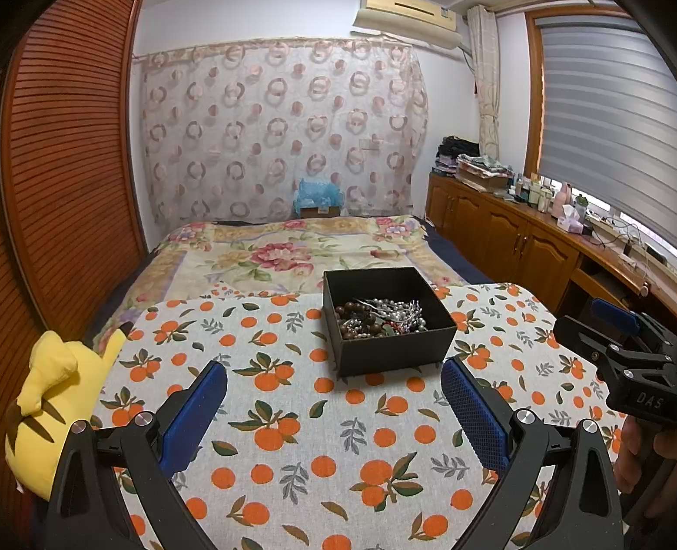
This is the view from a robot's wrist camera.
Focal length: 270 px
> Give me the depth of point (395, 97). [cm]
about 176 centimeters
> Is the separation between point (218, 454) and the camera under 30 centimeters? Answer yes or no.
yes
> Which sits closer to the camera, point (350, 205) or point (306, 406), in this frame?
point (306, 406)
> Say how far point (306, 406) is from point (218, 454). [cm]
about 10 centimeters
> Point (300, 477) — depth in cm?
about 17 centimeters
